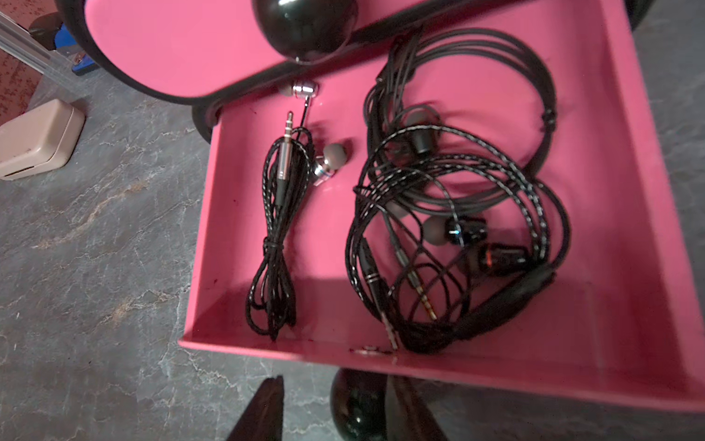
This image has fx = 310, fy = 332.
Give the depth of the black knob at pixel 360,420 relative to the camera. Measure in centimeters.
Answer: 10.9 cm
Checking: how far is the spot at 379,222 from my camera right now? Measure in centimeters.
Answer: 14.2 cm
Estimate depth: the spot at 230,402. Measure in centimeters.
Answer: 16.3 cm
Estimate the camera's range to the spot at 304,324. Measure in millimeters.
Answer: 146 mm
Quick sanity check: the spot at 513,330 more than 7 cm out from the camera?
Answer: yes
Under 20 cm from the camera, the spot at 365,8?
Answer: yes
